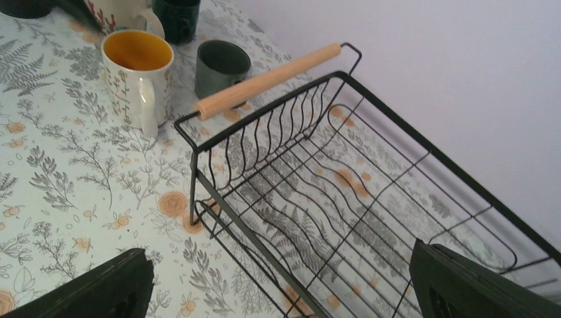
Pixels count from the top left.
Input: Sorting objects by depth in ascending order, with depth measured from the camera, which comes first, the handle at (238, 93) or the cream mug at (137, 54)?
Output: the handle
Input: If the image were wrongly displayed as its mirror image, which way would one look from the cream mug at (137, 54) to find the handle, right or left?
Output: left
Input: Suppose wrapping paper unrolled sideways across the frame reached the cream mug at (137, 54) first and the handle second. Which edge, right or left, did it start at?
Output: left
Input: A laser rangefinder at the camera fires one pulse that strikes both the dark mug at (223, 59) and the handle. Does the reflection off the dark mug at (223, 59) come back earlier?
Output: no
